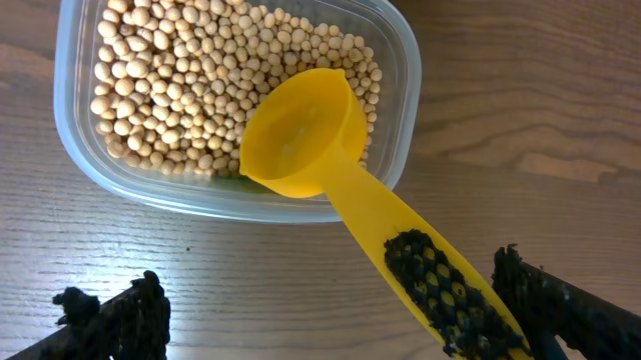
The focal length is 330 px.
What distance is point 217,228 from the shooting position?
8.91 inches

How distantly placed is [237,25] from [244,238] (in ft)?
0.456

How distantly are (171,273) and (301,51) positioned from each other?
16.9 cm

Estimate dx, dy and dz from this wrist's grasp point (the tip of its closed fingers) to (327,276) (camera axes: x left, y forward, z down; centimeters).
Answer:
(-0.8, 15.9, 4.2)

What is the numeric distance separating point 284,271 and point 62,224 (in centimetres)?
14.7

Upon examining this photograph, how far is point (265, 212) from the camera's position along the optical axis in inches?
6.33

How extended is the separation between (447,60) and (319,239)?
0.171m

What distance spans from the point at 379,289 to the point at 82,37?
0.819 ft

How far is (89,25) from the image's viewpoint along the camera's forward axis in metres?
0.132

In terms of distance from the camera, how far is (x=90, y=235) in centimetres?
20.5

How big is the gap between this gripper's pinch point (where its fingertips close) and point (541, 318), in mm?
55

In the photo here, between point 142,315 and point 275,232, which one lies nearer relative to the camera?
point 142,315

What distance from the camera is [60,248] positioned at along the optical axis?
202 mm

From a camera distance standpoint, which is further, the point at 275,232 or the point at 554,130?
the point at 554,130

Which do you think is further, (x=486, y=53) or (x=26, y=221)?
(x=486, y=53)

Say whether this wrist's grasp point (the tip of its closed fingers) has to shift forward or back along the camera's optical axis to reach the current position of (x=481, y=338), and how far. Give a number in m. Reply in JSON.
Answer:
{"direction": "back", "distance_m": 0.022}

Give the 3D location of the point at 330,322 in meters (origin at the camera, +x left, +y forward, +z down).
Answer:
(-0.010, 0.260, 0.116)

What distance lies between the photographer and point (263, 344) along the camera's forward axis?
0.248 m

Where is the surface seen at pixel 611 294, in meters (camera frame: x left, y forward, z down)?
(-0.311, 0.340, 0.123)

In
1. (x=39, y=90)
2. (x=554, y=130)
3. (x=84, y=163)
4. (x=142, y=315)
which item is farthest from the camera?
(x=554, y=130)

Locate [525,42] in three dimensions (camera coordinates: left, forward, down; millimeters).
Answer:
(-175, 271, -114)

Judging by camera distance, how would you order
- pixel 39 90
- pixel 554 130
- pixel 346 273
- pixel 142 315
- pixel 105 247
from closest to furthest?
pixel 142 315
pixel 39 90
pixel 105 247
pixel 346 273
pixel 554 130

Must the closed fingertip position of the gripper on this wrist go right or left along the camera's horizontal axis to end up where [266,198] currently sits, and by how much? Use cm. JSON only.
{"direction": "left", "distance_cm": 2.5}

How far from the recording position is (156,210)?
214 millimetres

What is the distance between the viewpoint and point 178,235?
0.220 m

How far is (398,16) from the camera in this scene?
0.160m

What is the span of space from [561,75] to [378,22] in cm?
22.4
